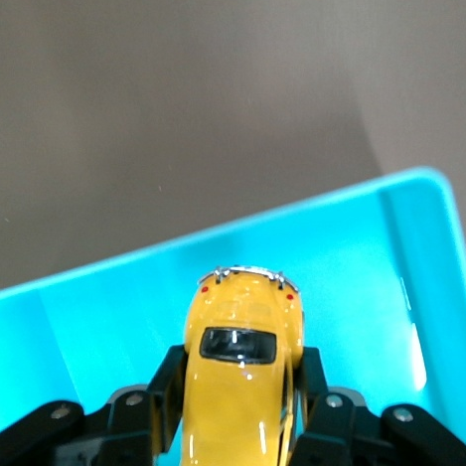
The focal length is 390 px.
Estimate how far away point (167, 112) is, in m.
0.285
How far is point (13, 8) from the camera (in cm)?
28.5
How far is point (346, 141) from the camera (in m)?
0.276
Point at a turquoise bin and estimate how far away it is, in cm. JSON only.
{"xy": [374, 254], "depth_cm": 28.5}
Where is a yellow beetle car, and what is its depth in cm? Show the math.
Pixel: (243, 329)
Opposite edges: (187, 365), (294, 368)
Size in pixels = sqrt((294 - 187)^2 + (368 - 365)^2) = 107 px
Real size: about 3.9 cm
Depth = focal length * real size / size in pixels = 390 * 3.9 / 107 = 14.2 cm
